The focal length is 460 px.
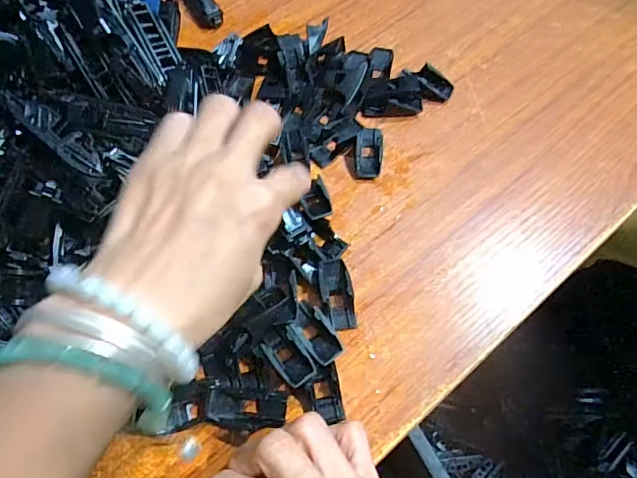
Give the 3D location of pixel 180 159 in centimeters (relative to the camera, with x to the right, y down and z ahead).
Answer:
(-6.0, -3.4, 20.1)

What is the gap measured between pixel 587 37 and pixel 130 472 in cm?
44.5

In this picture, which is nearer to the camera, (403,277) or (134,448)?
(134,448)

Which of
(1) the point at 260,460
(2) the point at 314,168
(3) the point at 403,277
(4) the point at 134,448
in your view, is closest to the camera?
(1) the point at 260,460

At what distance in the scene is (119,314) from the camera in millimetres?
161

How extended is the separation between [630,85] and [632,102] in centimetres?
1.8

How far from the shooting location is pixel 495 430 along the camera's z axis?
60.8 centimetres

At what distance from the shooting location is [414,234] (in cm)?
29.6

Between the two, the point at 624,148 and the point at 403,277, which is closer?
the point at 403,277

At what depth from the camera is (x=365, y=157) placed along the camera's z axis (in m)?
0.321

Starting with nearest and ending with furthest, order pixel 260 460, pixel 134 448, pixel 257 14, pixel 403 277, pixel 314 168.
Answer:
1. pixel 260 460
2. pixel 134 448
3. pixel 403 277
4. pixel 314 168
5. pixel 257 14

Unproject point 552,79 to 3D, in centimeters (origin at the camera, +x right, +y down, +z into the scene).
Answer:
(18.0, -12.2, 35.5)

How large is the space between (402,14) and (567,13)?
13.9 cm

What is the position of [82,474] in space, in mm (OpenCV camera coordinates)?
(-77, 77, 152)

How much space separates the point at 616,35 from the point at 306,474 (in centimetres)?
40.8

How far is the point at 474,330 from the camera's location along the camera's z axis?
0.880 ft

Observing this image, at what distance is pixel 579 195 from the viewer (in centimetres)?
30.9

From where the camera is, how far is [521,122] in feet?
1.104

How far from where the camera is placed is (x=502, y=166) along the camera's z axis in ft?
1.047

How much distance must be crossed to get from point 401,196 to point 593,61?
0.668 feet

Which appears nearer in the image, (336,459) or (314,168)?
(336,459)

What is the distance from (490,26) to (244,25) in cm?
20.3

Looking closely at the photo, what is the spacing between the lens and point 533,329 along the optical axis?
620mm
